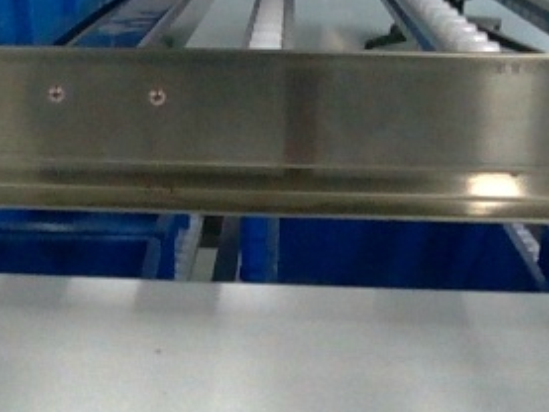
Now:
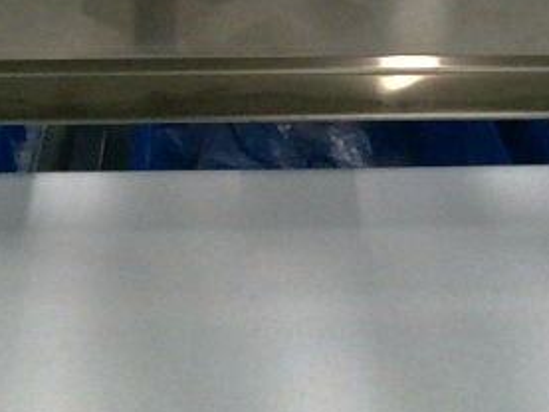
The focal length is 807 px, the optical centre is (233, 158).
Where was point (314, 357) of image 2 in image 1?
[437, 403]
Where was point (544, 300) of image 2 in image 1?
out of view
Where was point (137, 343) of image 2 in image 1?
[302, 388]
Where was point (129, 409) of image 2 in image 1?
out of view
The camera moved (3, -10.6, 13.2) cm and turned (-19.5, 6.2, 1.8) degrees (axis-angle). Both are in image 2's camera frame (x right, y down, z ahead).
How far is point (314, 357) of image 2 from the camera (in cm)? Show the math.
Same point in image 1: (437, 403)
Lens distortion: small
With the camera's turn undone = (437, 403) rotated by (19.5, -6.2, -1.8) degrees = (342, 114)
Shift in y = 114 − 357 = -243 px
Pixels from centre = 114 − 158 = -44 px
Depth = (focal length × move down − pixels from centre × move ahead) ÷ shift = (807 × (-10.6) − (-44) × 13.2) ÷ (-243) = (-8554.2 − (-580.8)) ÷ (-243) = -7973.4 ÷ (-243) = 32.8 cm
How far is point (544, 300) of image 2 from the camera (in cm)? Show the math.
Same point in image 1: out of view, so can't triangulate
Estimated depth ≈ 35.4 cm
